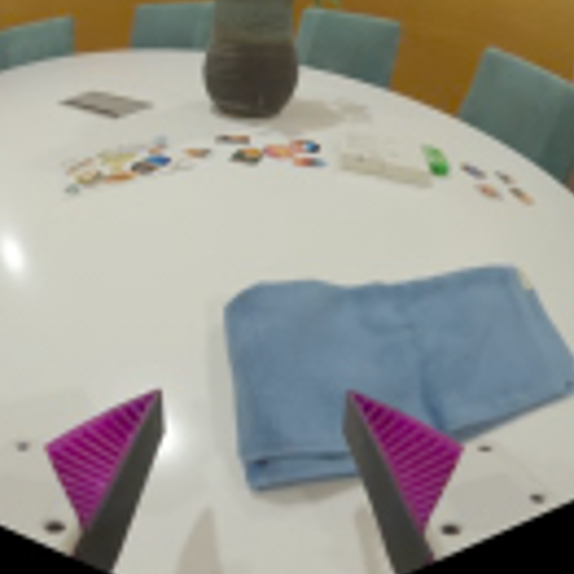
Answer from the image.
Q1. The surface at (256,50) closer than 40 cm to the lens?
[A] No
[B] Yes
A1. A

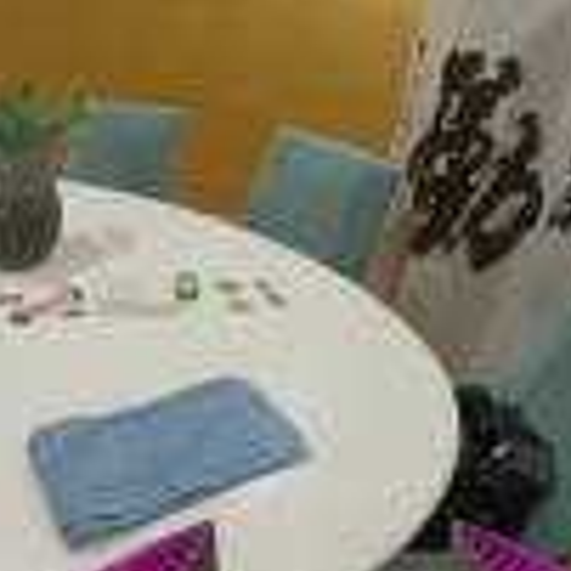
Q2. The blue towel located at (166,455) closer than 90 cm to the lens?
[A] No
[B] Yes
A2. B

